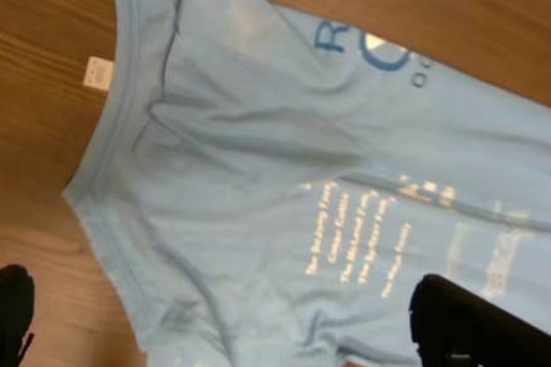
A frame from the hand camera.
[request] Left or right of the claw is the small white label?
[reply] Left.
[request] How far are the pincers' tips from the sky-blue t-shirt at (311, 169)?
[reply] Approximately 0.314 m.
[request] How far does the hand need to go straight ahead to be even with the small white label?
[reply] It's 0.283 m.
